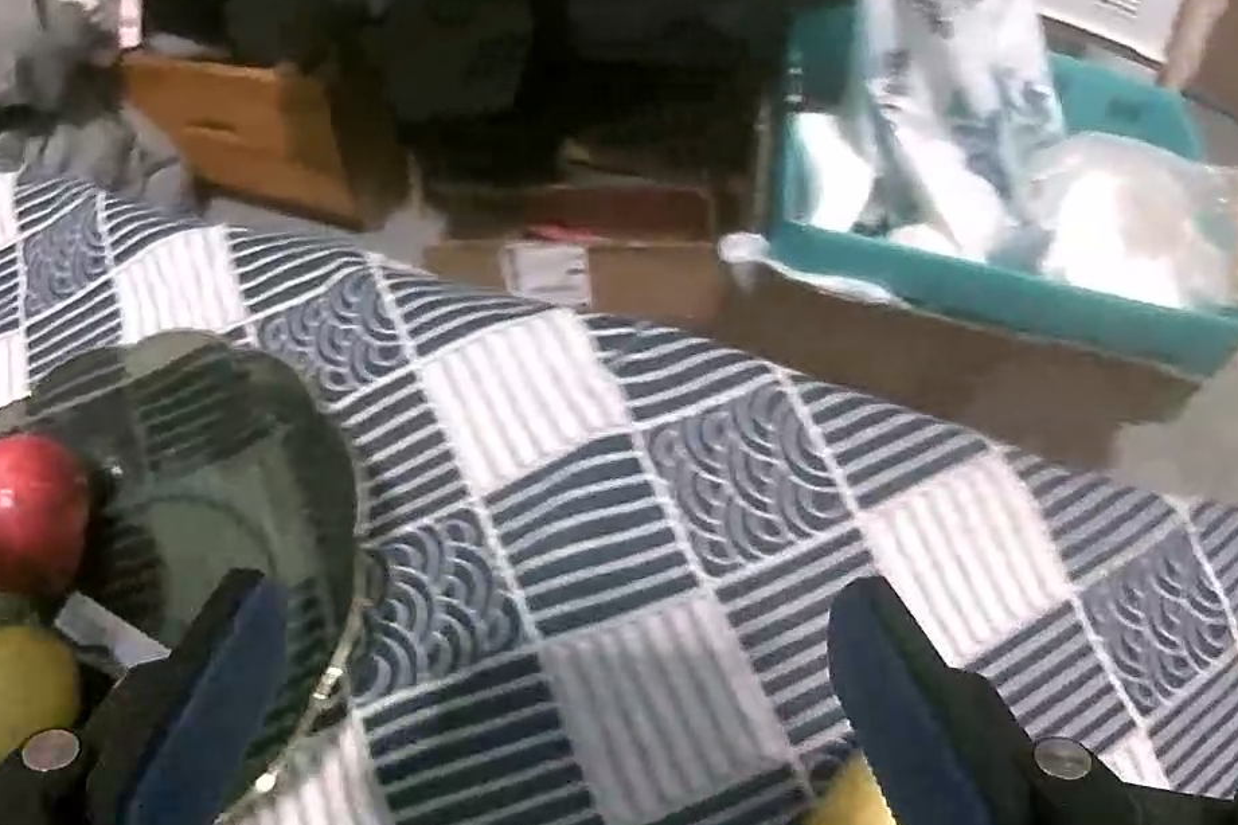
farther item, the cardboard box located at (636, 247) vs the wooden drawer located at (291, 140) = the wooden drawer
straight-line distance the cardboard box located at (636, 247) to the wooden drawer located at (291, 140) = 16.6 inches
